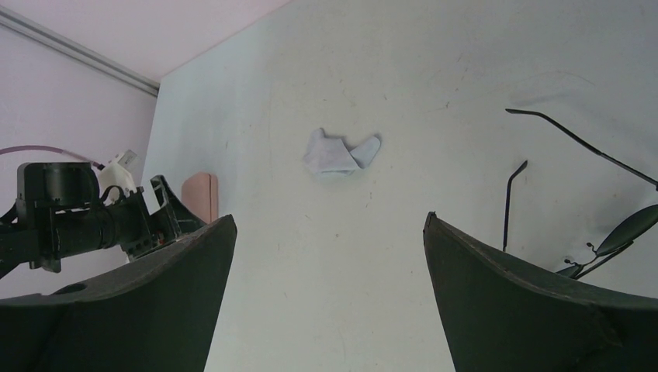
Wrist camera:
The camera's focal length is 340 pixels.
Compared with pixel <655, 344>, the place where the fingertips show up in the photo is higher.
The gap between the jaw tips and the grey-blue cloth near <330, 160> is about 12 in.
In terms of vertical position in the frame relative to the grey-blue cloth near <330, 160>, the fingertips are further down.
